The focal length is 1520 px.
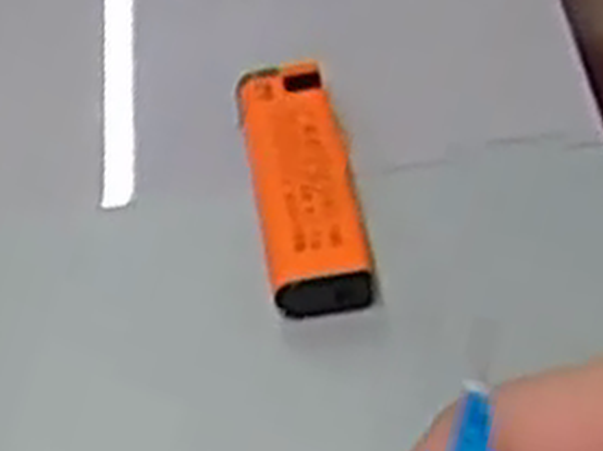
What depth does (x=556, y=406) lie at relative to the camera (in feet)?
0.80

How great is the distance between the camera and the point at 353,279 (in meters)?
0.35

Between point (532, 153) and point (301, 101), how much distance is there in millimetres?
58

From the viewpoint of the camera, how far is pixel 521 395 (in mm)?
245

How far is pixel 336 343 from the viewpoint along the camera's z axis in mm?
349

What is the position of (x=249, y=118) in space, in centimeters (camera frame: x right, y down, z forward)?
(-1.3, -2.7, 39.1)

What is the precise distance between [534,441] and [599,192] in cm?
15.0

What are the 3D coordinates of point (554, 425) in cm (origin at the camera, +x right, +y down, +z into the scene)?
(3.9, 3.1, 24.1)

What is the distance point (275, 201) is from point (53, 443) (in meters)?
0.08

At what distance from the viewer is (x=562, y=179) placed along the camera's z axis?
1.251 ft

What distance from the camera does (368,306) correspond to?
350mm

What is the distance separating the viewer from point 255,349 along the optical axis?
0.35m

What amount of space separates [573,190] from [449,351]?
0.06 meters

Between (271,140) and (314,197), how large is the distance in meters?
0.03

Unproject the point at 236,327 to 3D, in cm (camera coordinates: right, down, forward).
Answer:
(-1.5, 2.4, 35.4)

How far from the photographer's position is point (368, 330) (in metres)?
0.35

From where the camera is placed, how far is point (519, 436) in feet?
0.79
